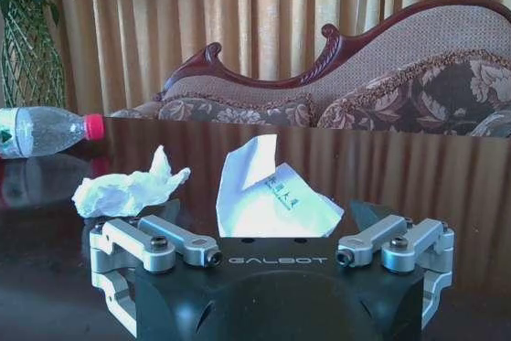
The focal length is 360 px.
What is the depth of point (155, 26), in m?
2.402
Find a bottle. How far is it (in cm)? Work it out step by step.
Position in the image: (36, 131)
Edges: (29, 107), (32, 156)
Apparent span = √((32 − 29)² + (156 − 107)²) = 49 px
Actual span ≈ 5.9 cm
Distance from the camera = focal length × actual span / apparent span = 360 × 5.9 / 49 = 43.3 cm
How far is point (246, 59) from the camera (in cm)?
226.4
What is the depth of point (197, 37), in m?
2.348
